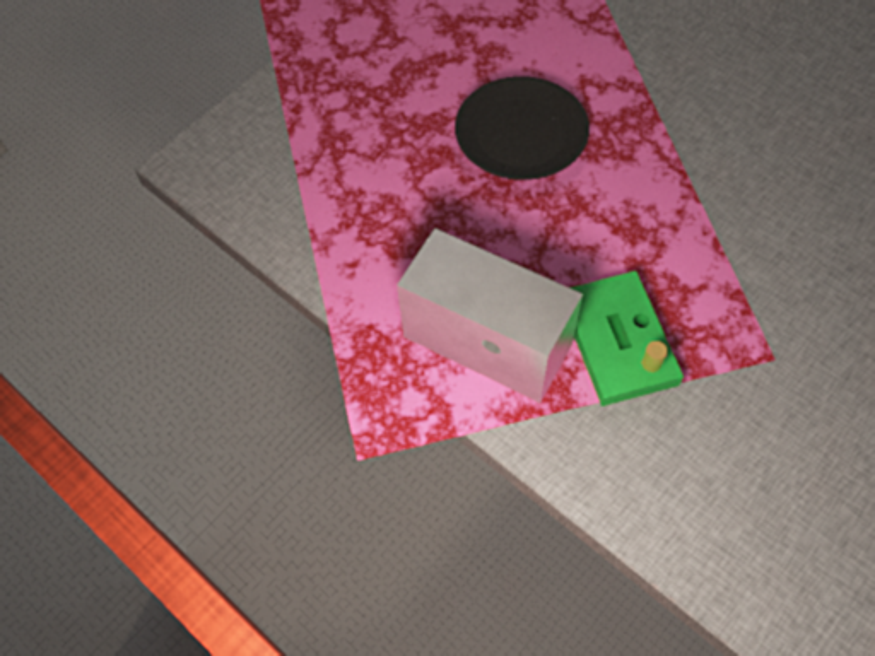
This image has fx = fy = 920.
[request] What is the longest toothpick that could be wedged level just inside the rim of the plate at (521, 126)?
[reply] 12.6 cm.
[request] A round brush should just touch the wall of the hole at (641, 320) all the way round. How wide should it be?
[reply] 1.4 cm.
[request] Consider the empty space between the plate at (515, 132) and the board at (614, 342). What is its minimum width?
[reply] 12.8 cm.
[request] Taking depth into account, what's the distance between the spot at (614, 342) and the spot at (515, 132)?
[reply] 26.1 cm.
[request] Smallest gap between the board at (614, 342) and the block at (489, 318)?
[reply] 0.5 cm.
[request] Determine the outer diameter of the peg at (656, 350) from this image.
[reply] 1.6 cm.
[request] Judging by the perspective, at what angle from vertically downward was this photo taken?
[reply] 29 deg.
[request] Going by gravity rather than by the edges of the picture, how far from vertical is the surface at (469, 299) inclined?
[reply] 90 deg.
